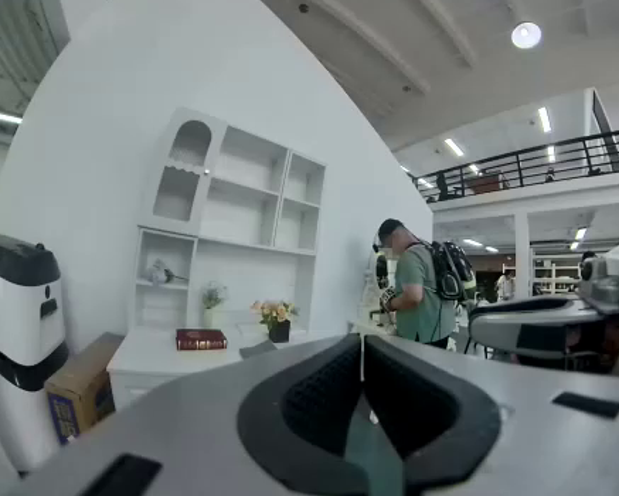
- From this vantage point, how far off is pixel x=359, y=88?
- ~15.1 ft
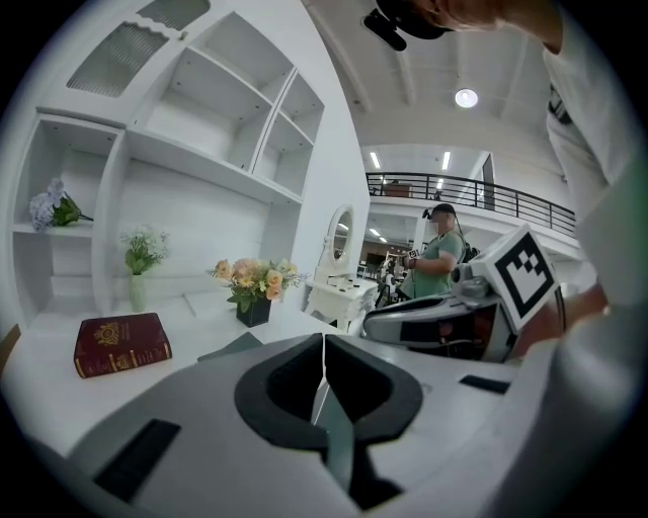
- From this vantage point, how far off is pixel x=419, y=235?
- ~11.7 ft
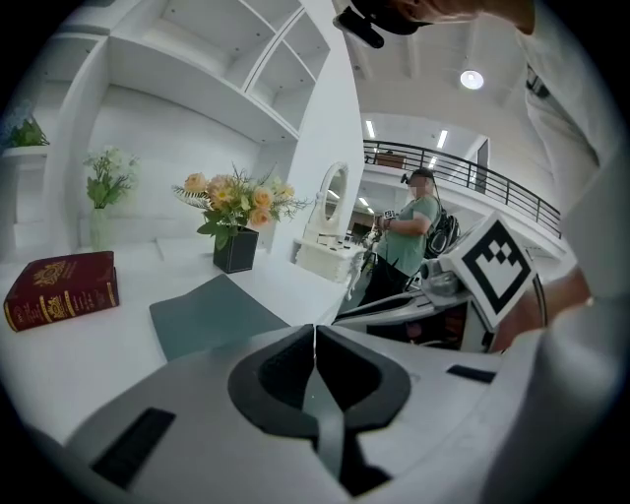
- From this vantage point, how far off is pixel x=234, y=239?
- ~1.1 ft
